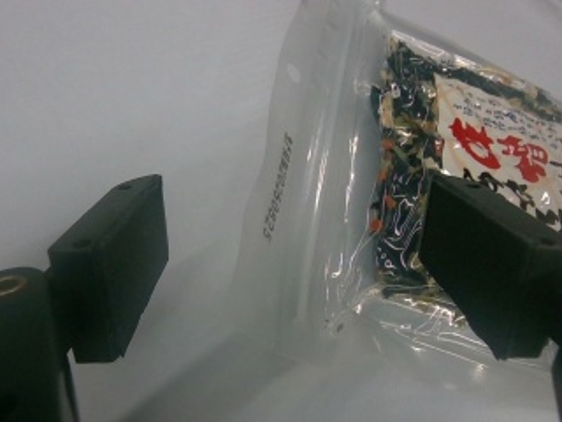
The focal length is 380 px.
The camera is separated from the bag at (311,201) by 6 inches.
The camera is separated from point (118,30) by 6 inches.
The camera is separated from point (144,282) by 3 inches.
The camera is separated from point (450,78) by 8 inches.
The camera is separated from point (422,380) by 5 inches.
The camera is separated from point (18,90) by 5 inches.
